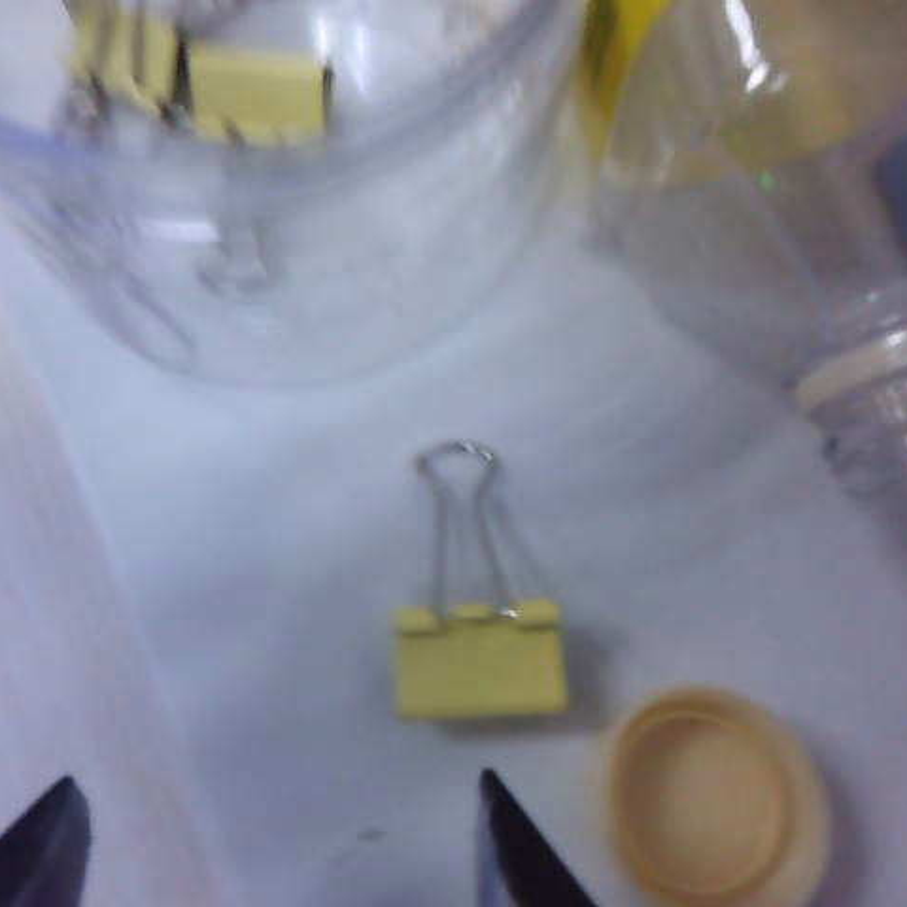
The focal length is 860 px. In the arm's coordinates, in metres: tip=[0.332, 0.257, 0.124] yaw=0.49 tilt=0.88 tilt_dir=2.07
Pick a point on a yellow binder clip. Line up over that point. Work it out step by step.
Yellow binder clip: at (477, 660)
Spot straight below the gripper: (316, 773)
Gap right in the picture ≈ 0.025 m
Gap up in the picture ≈ 0.017 m
Picture right, in the arm's axes = (cos(yaw), sin(yaw)) = (cos(0.49), sin(0.49)) = (0.882, 0.471)
Picture up, in the arm's axes = (-sin(yaw), cos(yaw)) = (-0.471, 0.882)
Move = gap right × picture right + gap up × picture up = 0.025 × (0.882, 0.471) + 0.017 × (-0.471, 0.882) = (0.014, 0.027) m
Goal = tip + move = (0.332, 0.257) + (0.014, 0.027) = (0.346, 0.284) m
Distance to move = √(0.014² + 0.027²) = 0.030 m
Already lined up (within 0.02 m)? 0.030 ≥ 0.02, so no
